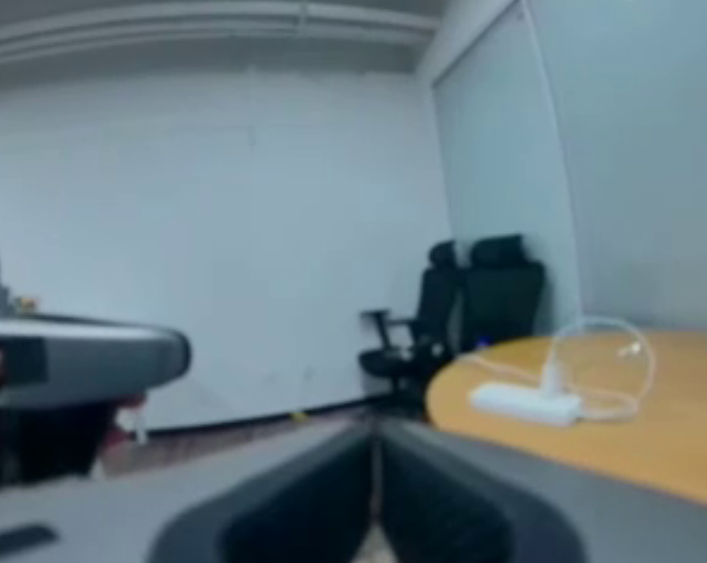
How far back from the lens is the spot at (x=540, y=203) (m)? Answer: about 1.587 m
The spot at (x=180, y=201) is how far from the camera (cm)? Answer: about 225.6 cm
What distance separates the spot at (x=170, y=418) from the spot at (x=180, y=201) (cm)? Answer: about 146.7 cm
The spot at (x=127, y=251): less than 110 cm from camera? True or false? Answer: false
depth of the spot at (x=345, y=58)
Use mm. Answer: about 2474 mm
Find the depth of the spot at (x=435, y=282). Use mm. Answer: about 2367 mm
